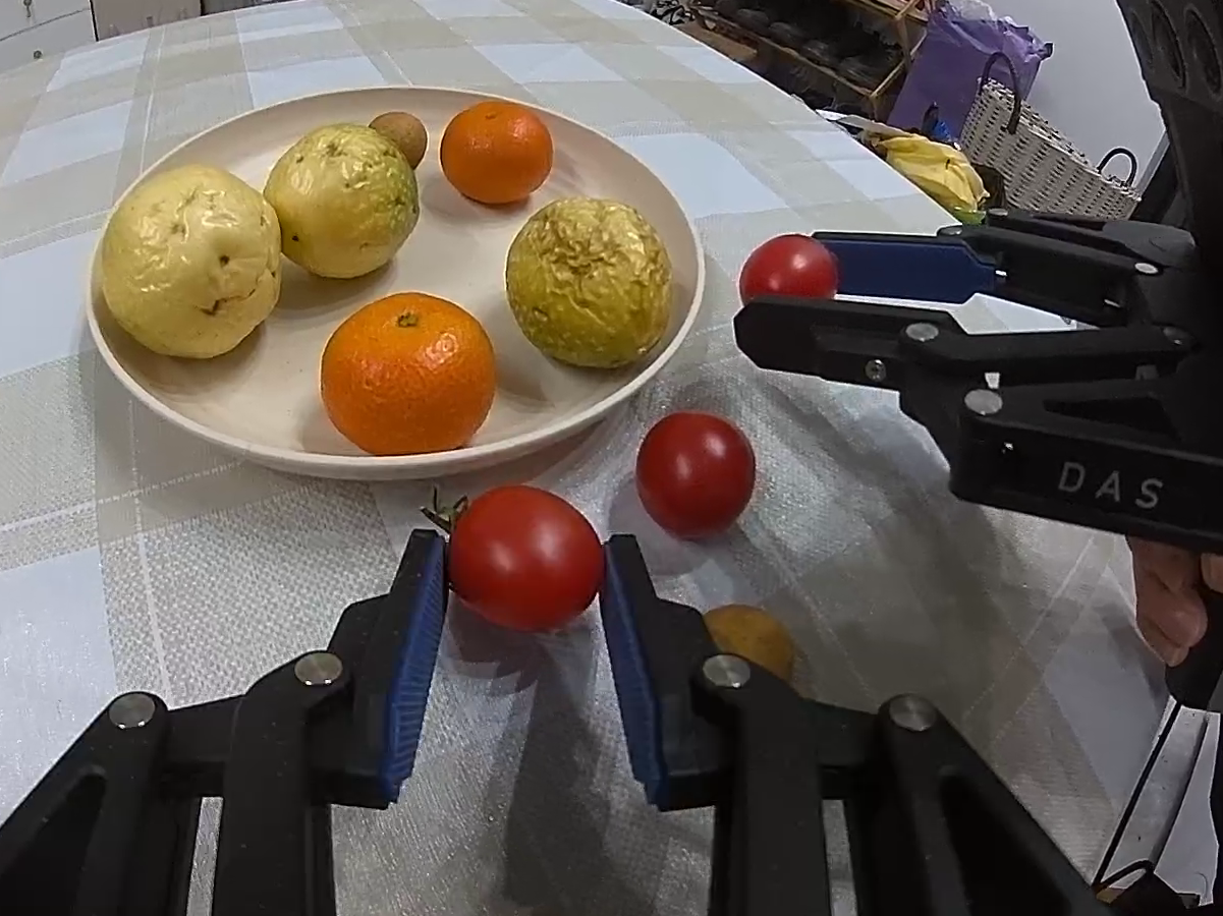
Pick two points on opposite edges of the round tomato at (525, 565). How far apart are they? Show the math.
Physical size ≈ 2.9 cm
Edges: (525, 485), (525, 631)
Size in the image = 631 - 485 = 146 px
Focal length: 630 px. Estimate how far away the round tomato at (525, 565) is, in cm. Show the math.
Distance = focal length * physical size / size in the image = 630 * 2.9 / 146 = 12.5 cm
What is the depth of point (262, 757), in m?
0.06
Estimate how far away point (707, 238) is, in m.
0.26
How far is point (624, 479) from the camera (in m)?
0.18
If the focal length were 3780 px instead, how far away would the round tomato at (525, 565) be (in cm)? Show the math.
Distance = focal length * physical size / size in the image = 3780 * 2.9 / 146 = 75.1 cm
